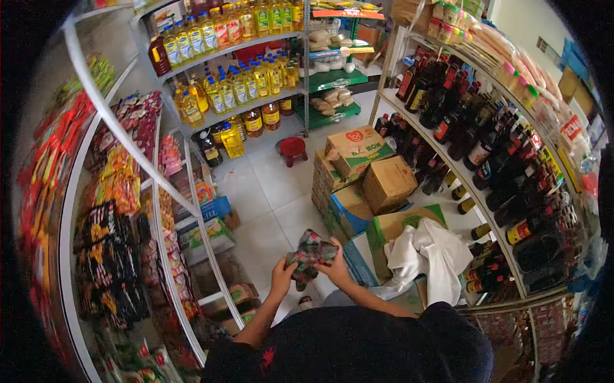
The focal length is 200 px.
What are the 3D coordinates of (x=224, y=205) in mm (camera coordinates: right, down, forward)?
(-586, 80, 1213)

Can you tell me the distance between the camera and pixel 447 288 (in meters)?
0.502

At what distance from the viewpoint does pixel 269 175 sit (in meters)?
1.624

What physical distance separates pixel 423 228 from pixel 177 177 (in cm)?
161.7

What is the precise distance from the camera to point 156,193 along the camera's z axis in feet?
1.820

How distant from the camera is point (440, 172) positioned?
1001 millimetres

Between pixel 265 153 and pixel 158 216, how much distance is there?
1269 millimetres

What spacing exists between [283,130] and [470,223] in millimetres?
1657

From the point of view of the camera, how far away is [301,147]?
5.468 ft

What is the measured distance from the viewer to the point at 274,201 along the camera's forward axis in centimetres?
151.3

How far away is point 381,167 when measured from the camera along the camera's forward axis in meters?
0.840

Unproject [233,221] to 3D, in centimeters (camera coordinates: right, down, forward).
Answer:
(-60.1, 21.6, 140.5)

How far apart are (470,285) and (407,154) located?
830mm

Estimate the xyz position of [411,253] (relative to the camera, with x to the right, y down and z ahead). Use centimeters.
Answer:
(32.9, 20.2, 58.0)

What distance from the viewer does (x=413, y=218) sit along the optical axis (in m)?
0.743

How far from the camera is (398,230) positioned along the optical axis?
0.741 meters

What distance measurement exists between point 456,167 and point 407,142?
39.8 cm

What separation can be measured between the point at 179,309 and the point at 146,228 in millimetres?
544
